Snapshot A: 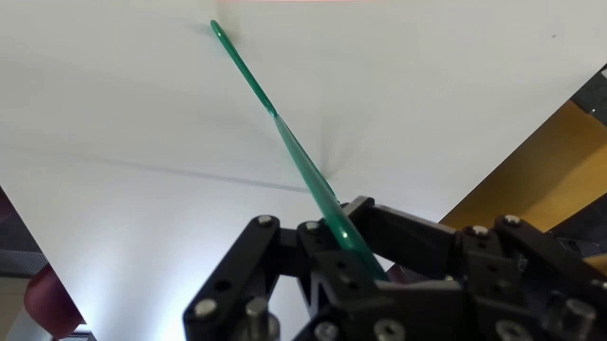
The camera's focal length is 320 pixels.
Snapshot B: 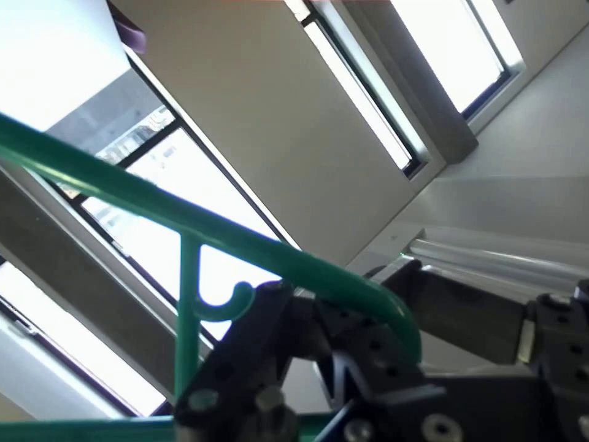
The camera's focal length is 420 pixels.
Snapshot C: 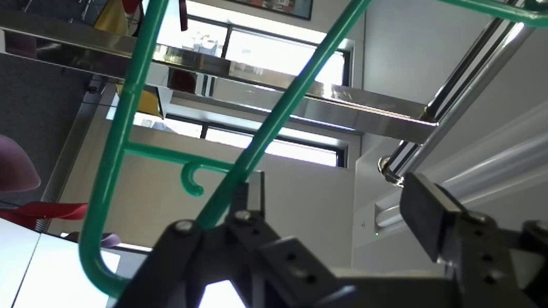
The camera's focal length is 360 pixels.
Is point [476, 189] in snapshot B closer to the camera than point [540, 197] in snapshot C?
no
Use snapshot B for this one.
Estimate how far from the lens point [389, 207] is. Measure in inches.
about 142.1 inches
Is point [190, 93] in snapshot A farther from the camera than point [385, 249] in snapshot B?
no
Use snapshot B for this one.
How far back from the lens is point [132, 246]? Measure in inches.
about 129.2 inches
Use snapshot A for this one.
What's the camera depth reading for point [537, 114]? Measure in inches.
about 17.5 inches
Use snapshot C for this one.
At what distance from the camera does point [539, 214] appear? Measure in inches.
about 45.2 inches
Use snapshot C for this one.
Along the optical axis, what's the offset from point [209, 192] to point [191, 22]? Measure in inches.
about 42.6 inches
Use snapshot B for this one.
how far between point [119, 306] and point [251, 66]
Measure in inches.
about 79.0 inches
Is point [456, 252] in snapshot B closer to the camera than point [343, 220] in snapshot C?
yes
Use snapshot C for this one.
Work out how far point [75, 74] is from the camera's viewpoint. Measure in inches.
about 117.7 inches
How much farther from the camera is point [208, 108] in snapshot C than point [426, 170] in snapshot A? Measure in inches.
129.6 inches
